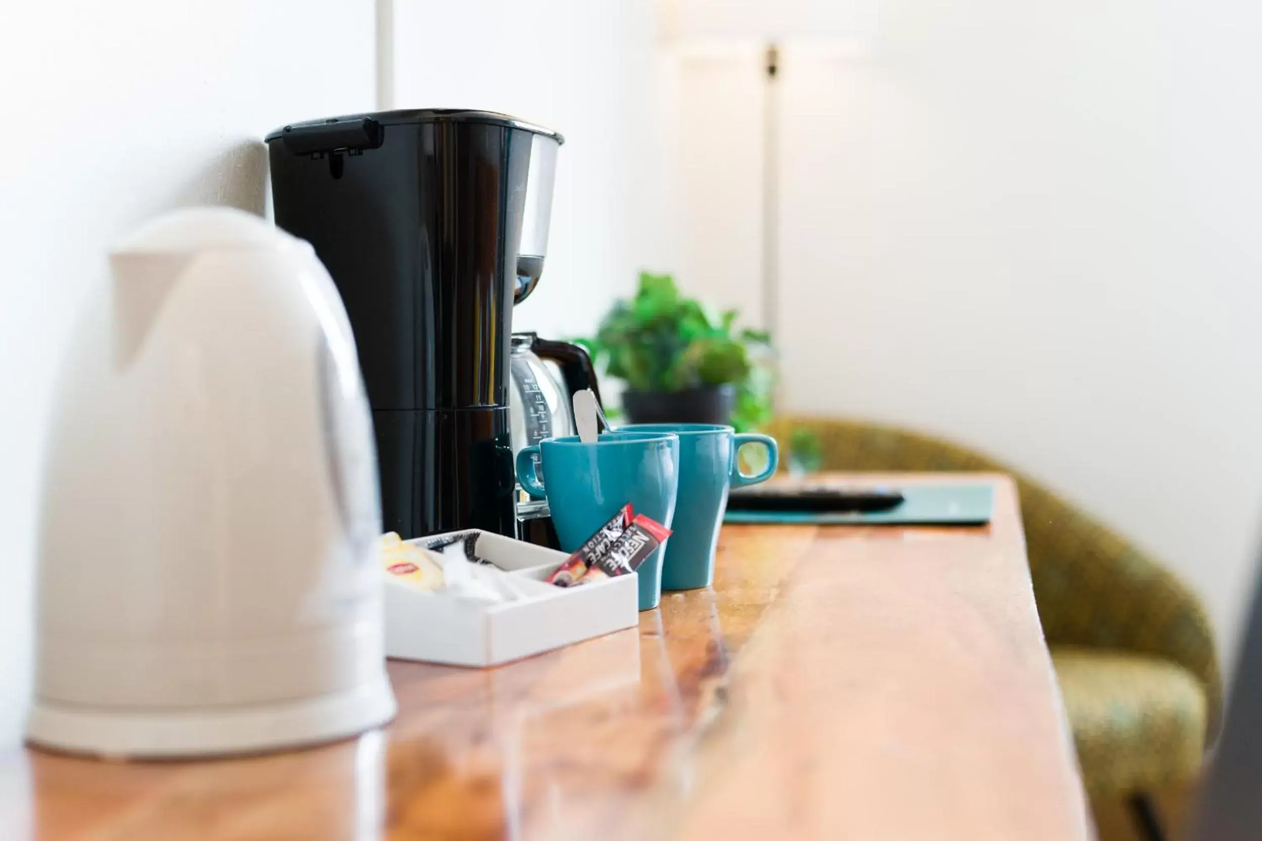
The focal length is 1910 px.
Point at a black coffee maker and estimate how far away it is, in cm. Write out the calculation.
Pixel: (427, 288)
Opposite edges: (404, 114), (461, 526)
Span in pixels = sqrt((461 - 404)^2 + (526 - 114)^2) = 416 px
Physical span: about 26.5 cm
Depth = focal length * physical span / span in pixels = 1910 * 26.5 / 416 = 121.7 cm
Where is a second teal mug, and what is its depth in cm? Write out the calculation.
Pixel: (606, 488)
Opposite edges: (523, 448), (674, 521)
Span in pixels = sqrt((674 - 523)^2 + (521 - 448)^2) = 168 px
Physical span: about 10.7 cm
Depth = focal length * physical span / span in pixels = 1910 * 10.7 / 168 = 121.6 cm
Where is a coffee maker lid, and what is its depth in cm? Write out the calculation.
Pixel: (423, 119)
Opposite edges: (269, 134), (559, 134)
Span in pixels = 559 - 269 = 290 px
Physical span: about 18.0 cm
Depth = focal length * physical span / span in pixels = 1910 * 18.0 / 290 = 118.6 cm
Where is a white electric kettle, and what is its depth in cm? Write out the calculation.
Pixel: (210, 507)
Opposite edges: (198, 753), (221, 208)
Span in pixels = sqrt((221 - 198)^2 + (753 - 208)^2) = 545 px
Physical span: about 26.3 cm
Depth = focal length * physical span / span in pixels = 1910 * 26.3 / 545 = 92.2 cm
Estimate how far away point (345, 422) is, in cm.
94.7
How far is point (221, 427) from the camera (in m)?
0.91
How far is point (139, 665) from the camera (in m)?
0.91
